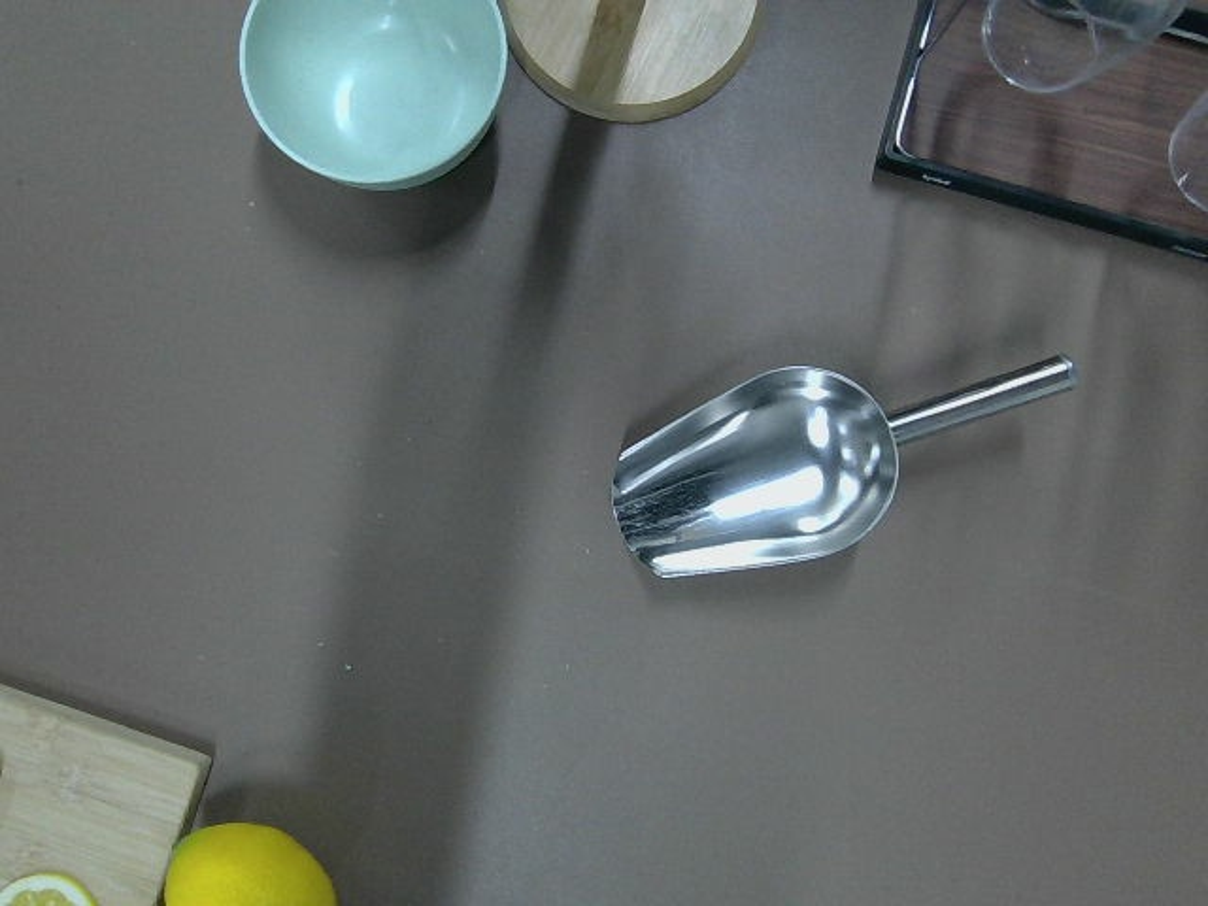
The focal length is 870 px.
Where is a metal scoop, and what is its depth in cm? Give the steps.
Position in the image: (778, 472)
Edges: (834, 371), (860, 539)
Size in pixels = √((860 − 834)² + (539 − 371)²) = 170 px
Actual size ≈ 8.6 cm
Distance = focal length × actual size ÷ size in pixels = 870 × 8.6 ÷ 170 = 44.0 cm
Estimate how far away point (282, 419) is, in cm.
48.0
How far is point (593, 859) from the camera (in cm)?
46.3
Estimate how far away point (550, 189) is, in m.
0.491
